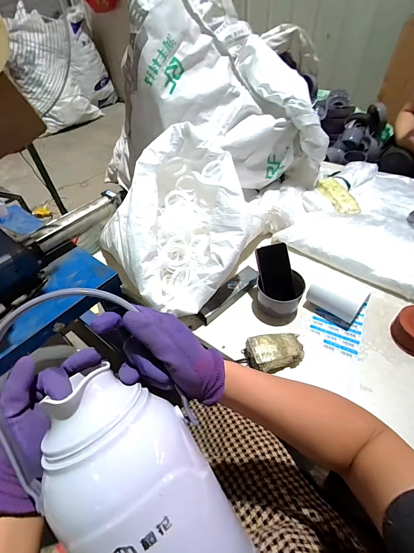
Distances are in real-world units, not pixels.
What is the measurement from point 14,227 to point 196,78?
706 mm

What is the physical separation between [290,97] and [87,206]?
645 millimetres

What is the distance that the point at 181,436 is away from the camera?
1.007 ft

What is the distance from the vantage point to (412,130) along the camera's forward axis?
1058 mm

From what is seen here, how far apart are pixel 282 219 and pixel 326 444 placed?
0.632 metres

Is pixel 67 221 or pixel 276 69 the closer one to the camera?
pixel 67 221

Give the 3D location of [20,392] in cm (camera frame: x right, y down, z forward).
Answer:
(-19.4, 12.0, 28.8)

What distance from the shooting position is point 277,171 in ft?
2.855

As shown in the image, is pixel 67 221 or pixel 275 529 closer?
pixel 275 529

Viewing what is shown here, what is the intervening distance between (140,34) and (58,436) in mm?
846

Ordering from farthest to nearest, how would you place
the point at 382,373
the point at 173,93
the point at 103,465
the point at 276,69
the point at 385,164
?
the point at 385,164 > the point at 276,69 > the point at 173,93 > the point at 382,373 > the point at 103,465

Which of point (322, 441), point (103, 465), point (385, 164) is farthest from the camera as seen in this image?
point (385, 164)

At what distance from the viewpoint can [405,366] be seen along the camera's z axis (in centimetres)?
57.4

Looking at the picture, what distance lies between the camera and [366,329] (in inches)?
25.66

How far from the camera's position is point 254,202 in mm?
891

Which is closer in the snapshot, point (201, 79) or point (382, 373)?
point (382, 373)

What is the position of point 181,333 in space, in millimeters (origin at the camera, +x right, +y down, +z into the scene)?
(-29, 64, 315)

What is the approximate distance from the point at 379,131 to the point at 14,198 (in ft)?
7.462

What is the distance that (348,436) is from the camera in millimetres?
323

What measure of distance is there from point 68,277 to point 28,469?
1.680 feet

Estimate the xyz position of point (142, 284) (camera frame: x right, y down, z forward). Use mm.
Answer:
(-139, 18, 601)

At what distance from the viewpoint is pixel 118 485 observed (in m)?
0.261

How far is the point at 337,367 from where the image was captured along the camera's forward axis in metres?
0.594
